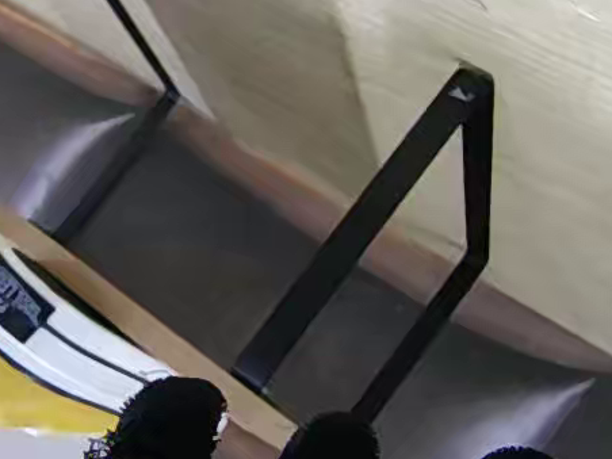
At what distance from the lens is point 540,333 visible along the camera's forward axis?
488mm

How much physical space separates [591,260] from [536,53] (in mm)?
144

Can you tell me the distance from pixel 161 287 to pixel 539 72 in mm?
339

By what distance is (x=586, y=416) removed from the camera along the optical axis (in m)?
0.47

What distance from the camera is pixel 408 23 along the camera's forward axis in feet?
1.01

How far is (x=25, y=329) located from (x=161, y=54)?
1.005ft

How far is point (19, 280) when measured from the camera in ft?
0.93

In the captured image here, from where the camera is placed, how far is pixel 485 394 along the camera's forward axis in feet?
1.58

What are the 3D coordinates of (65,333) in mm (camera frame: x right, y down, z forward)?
(-97, 42, 286)

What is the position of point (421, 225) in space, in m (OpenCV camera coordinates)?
(0.070, -0.001, 0.484)

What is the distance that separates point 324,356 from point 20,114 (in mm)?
324

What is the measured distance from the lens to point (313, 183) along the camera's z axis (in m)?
0.55

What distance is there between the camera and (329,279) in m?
0.29

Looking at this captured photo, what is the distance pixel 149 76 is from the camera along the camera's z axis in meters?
0.59

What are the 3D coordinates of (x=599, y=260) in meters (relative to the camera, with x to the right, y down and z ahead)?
(0.136, 0.016, 0.377)

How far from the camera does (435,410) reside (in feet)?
1.57

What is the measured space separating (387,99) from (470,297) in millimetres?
178

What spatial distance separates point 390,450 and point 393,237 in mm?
146
